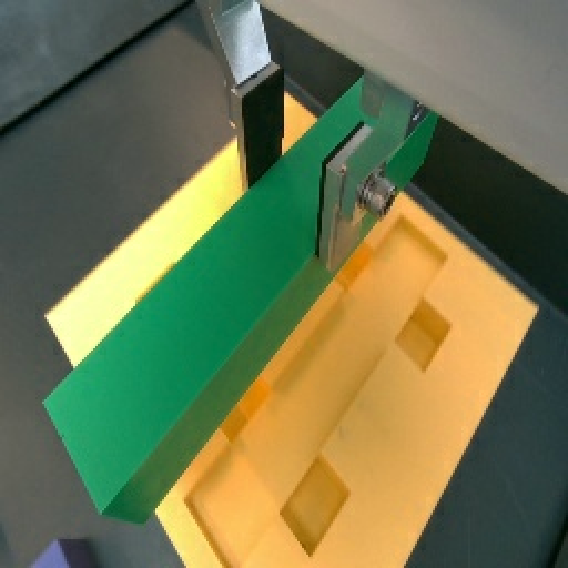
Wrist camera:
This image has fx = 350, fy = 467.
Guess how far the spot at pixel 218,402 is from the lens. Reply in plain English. The camera is 5.1 inches from the spot at pixel 218,402.
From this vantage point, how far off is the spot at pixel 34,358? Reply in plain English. 10.8 inches or so.
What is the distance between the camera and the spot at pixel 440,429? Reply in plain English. Approximately 7.8 inches.
